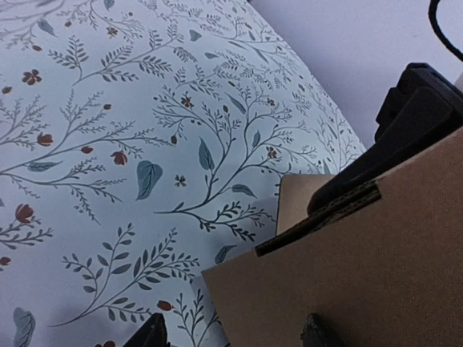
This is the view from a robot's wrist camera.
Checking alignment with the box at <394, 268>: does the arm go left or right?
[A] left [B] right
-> B
